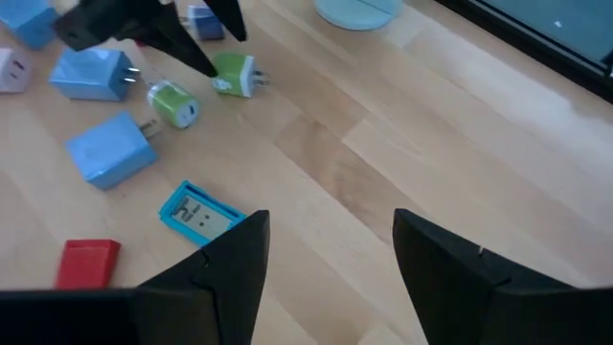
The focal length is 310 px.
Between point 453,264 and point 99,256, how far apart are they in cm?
25.2

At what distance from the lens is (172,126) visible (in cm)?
30.0

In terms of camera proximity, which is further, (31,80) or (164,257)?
(31,80)

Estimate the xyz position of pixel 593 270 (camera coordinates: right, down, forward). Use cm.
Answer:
(23.6, 8.2, 25.3)

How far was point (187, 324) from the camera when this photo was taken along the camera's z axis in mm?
49

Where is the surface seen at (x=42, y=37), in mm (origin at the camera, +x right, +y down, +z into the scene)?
(-283, -142, 333)

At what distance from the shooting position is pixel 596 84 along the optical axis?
330 mm

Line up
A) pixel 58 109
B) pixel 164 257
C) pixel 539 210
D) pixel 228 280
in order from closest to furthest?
pixel 228 280
pixel 164 257
pixel 539 210
pixel 58 109

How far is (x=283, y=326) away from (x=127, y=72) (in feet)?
0.923

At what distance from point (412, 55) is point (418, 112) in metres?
0.079

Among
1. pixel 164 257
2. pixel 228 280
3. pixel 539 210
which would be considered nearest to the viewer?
pixel 228 280

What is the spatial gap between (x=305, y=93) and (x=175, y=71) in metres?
0.140

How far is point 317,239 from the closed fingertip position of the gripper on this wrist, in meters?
0.154

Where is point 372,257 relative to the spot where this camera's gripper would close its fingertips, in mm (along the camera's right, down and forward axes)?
(44, 52, 144)

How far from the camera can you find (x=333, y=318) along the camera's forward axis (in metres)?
0.233

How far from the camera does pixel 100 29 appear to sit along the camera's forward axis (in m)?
0.189

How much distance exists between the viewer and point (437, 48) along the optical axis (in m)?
0.356

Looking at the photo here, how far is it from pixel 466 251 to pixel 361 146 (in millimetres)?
229

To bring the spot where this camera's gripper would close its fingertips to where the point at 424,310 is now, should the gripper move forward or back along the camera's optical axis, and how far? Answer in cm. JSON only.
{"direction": "back", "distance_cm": 2.5}

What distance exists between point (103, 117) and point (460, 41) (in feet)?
1.296

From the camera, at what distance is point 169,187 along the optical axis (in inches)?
10.76

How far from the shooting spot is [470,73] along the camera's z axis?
1.120ft

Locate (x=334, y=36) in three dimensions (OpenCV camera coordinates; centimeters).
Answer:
(3.4, -15.4, 35.8)

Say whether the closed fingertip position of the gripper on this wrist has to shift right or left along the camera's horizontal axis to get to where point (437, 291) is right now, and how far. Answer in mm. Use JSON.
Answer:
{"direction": "right", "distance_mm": 22}

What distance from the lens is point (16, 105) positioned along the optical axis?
0.304 meters

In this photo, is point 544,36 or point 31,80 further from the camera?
point 544,36

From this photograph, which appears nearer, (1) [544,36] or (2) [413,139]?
(2) [413,139]
